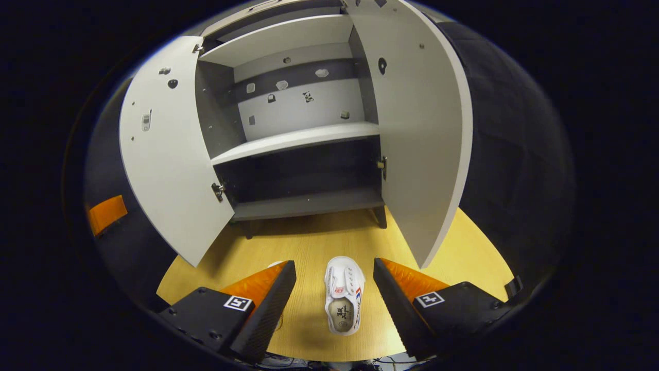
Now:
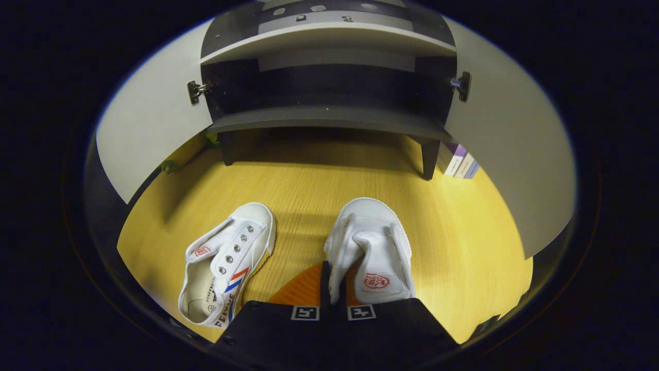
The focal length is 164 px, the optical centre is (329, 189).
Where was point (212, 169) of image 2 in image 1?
[237, 242]
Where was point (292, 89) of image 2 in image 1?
[280, 174]
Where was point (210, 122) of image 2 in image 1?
[233, 213]
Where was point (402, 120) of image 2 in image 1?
[353, 199]
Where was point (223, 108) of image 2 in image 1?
[236, 198]
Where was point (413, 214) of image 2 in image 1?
[374, 253]
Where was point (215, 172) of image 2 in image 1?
[240, 244]
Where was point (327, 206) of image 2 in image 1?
[320, 258]
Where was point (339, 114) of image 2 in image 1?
[315, 204]
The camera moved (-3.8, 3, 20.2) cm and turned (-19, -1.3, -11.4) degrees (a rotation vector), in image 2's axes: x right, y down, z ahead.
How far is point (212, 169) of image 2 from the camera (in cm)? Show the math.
Same point in image 1: (237, 242)
Lens distortion: too large to triangulate
Depth by eye ≈ 35.7 cm
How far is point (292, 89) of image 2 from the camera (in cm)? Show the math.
Same point in image 1: (280, 174)
Lens distortion: too large to triangulate
Depth by eye ≈ 41.7 cm
